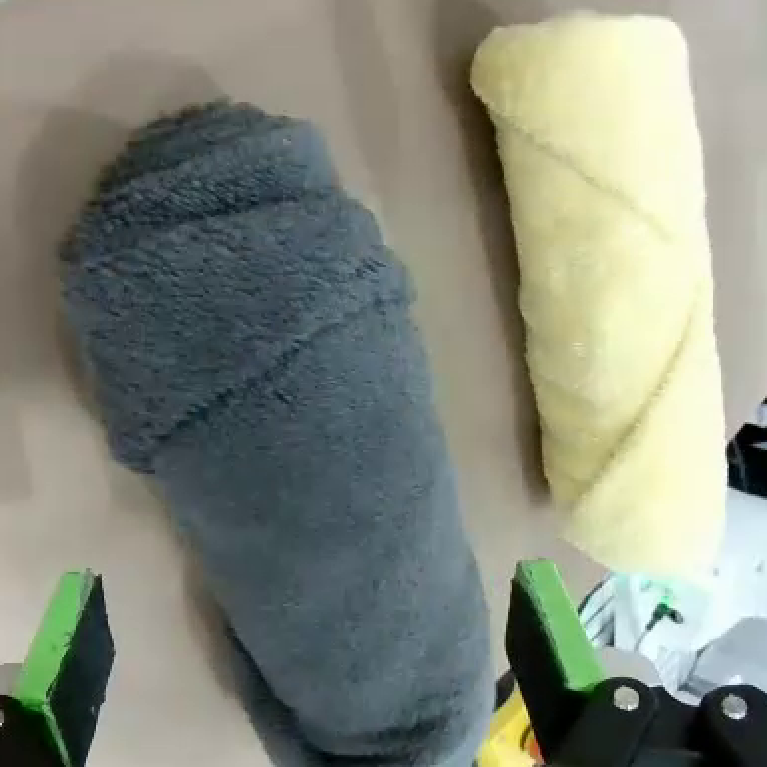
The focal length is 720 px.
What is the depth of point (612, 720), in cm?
9.1
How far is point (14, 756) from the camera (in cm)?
9.2
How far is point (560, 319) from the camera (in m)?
0.25
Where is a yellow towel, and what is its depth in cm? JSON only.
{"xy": [608, 275], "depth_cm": 23.0}
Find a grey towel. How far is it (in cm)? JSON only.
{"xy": [257, 453], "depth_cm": 14.8}
